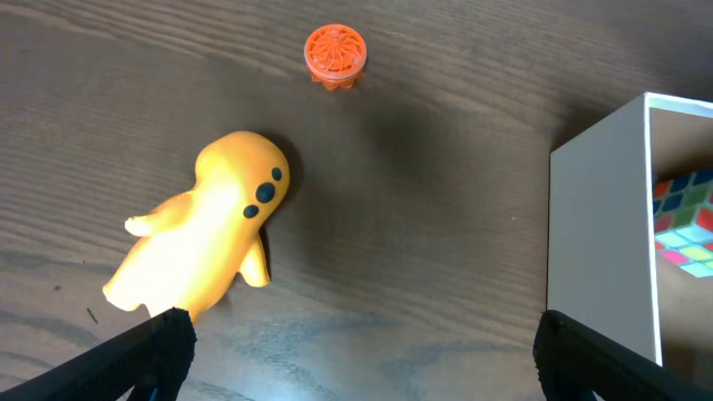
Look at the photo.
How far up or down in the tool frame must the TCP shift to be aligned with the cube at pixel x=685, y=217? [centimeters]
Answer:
5.0 centimeters down.
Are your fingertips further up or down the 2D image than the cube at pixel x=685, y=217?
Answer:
Down.
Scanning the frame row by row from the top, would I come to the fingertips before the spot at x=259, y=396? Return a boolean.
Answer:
True.
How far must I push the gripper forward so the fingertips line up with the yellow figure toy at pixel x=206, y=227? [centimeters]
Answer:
11.9 centimeters.
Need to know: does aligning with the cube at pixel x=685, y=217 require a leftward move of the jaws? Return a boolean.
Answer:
False
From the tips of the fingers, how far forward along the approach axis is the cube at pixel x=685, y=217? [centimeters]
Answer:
15.3 centimeters.
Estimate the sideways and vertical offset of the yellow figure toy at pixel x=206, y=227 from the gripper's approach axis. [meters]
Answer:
0.092 meters to the left and 0.039 meters down.
